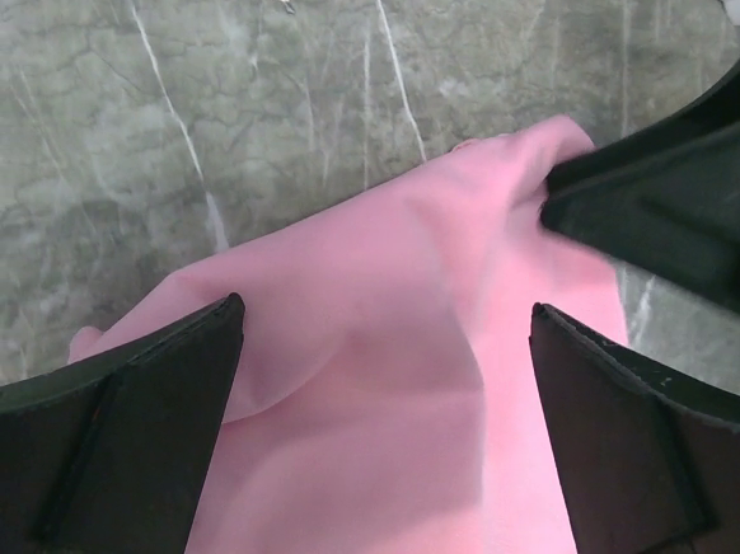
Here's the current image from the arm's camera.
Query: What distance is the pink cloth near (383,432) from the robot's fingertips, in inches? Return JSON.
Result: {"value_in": 2.5}
